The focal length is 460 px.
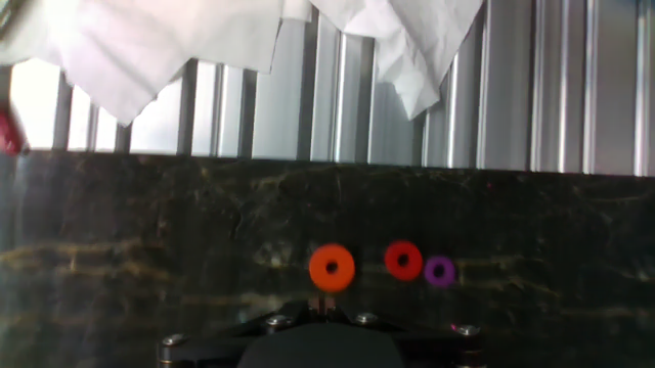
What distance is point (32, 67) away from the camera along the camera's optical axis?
11.92 inches

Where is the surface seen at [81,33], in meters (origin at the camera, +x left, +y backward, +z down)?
(0.163, -0.303, -0.096)

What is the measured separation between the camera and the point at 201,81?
1.019 feet

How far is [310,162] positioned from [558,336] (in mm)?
207

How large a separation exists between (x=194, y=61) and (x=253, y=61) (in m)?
0.039

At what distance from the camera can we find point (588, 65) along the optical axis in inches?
13.05

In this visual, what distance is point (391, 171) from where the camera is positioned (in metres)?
0.316

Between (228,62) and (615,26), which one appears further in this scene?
(615,26)

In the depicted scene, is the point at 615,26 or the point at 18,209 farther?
the point at 615,26

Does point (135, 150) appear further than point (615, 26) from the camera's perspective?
No

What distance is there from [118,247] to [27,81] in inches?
4.88

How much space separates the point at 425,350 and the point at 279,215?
0.196 meters

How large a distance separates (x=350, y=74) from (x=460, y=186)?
0.355 feet

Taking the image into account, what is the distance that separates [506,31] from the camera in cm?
32.8

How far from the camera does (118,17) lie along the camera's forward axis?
30.5cm

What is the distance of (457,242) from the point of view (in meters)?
0.316

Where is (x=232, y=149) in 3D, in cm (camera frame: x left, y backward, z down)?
(6.6, -31.0, -2.0)

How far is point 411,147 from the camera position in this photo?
0.319 meters

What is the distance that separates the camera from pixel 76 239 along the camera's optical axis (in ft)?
0.979

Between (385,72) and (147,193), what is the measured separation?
177mm

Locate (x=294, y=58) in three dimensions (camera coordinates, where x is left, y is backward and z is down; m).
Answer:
(0.025, -0.316, -0.083)
